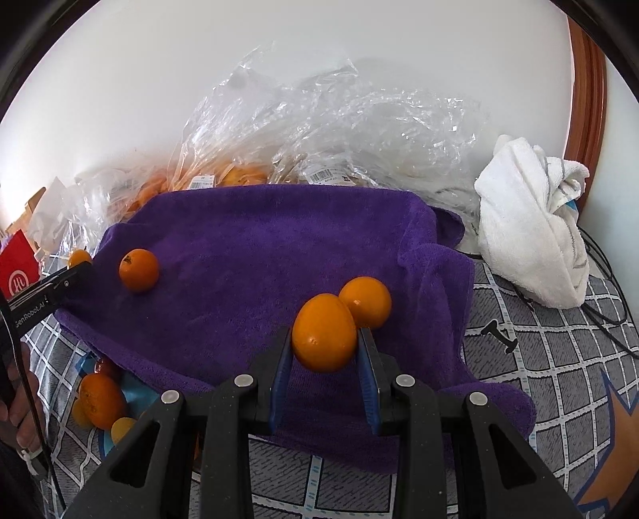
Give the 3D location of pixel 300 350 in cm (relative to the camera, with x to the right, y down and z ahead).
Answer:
(-1.0, 3.4, 10.3)

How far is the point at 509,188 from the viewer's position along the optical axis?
0.564 ft

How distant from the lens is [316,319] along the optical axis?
10.9 cm

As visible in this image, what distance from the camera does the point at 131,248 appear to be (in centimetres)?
22.2

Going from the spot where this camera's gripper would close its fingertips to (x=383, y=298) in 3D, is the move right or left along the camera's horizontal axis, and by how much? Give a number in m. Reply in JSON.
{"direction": "right", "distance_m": 0.034}

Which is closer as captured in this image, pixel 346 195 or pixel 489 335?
pixel 489 335

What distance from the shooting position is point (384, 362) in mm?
89

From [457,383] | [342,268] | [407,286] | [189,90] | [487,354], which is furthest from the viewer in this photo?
[189,90]

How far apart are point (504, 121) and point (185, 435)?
0.497 meters

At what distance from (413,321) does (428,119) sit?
228mm

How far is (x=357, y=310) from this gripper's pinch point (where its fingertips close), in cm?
2.6

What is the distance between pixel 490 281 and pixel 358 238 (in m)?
0.126

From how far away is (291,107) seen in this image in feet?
0.919

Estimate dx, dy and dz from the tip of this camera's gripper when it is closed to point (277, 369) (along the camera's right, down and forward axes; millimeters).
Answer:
(-18, 0, -44)

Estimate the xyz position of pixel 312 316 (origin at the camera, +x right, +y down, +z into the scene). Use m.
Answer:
(-0.005, 0.020, 0.111)

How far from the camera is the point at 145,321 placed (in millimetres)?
165

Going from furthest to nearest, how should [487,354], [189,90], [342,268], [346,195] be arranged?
[189,90]
[346,195]
[342,268]
[487,354]

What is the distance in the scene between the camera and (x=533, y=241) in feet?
0.457

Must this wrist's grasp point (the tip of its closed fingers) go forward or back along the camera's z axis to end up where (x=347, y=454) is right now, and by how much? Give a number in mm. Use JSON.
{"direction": "back", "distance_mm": 39}

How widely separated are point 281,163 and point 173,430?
288 mm

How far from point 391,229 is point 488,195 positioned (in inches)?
4.51

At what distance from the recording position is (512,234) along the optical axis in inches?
6.29

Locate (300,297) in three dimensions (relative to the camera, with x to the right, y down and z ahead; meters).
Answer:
(-0.017, 0.019, 0.178)

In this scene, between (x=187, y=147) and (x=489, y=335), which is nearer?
(x=489, y=335)

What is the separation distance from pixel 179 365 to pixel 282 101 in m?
0.330

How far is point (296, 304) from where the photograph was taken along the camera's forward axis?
17.4 centimetres

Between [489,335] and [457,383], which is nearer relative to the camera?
[457,383]
